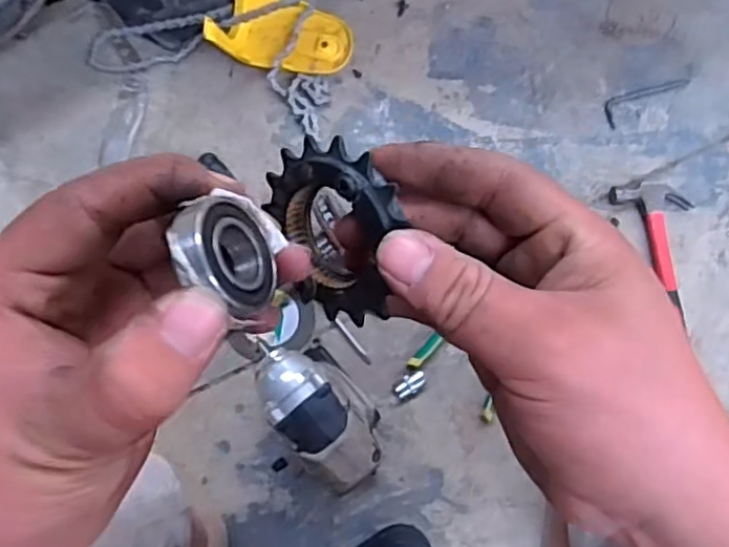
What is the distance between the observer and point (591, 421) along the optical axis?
182 mm

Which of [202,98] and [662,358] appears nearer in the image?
[662,358]

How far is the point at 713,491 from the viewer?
183 mm

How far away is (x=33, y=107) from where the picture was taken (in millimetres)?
858

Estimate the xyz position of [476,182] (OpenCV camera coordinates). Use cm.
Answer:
(3.8, -3.0, 22.0)

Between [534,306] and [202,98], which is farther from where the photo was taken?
[202,98]

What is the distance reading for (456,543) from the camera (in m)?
0.76

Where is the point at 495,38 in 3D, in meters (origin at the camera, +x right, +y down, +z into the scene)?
(0.173, -0.306, 0.851)

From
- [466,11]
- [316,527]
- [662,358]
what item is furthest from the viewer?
[466,11]

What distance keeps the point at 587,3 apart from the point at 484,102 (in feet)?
0.67

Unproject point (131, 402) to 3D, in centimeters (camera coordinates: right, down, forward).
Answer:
(-5.7, 3.2, 17.5)

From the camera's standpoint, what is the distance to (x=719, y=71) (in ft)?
2.72

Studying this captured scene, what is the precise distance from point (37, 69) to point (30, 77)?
12 millimetres

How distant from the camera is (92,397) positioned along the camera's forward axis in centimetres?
17.5

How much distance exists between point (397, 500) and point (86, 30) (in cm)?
67.0

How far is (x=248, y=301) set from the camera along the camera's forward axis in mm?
192

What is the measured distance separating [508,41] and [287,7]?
0.921 ft

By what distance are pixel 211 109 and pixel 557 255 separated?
0.71 metres

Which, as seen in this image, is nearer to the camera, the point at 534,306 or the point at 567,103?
the point at 534,306

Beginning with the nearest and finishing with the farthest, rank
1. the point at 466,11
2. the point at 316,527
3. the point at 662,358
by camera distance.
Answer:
the point at 662,358
the point at 316,527
the point at 466,11

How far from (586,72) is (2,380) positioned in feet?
2.66

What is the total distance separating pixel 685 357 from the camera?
193mm

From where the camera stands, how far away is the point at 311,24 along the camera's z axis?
83.3 cm
